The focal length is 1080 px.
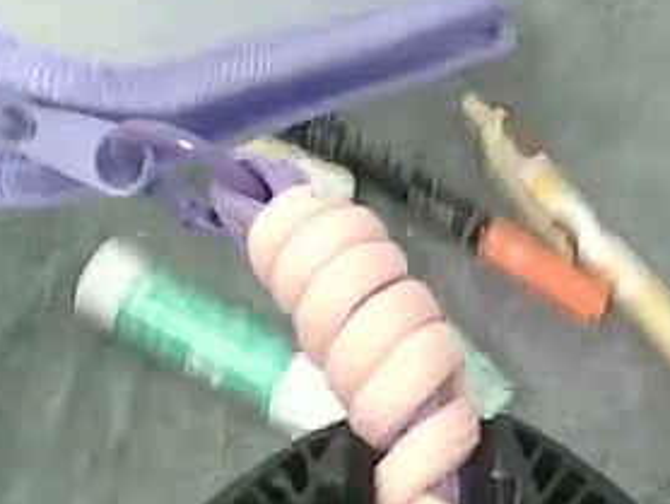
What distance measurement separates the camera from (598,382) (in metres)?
0.307

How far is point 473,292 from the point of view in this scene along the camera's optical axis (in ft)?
1.037

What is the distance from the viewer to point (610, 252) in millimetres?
313

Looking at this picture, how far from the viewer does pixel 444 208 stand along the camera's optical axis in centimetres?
32.4

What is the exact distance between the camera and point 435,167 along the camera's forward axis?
0.330 meters

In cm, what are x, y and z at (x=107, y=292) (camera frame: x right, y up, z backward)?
(-5.9, -1.1, -29.9)

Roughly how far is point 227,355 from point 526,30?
144mm

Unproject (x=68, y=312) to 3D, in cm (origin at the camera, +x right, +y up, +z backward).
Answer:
(-7.2, -1.7, -31.4)

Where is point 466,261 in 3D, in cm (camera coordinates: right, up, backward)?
(3.8, -0.3, -32.0)

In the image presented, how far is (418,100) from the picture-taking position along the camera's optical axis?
1.109ft

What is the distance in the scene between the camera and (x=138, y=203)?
0.326 metres

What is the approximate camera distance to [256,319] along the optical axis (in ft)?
1.026

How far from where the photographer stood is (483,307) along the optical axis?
1.032 ft

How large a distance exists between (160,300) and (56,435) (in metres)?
0.045

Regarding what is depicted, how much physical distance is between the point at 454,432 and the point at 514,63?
23.7 cm
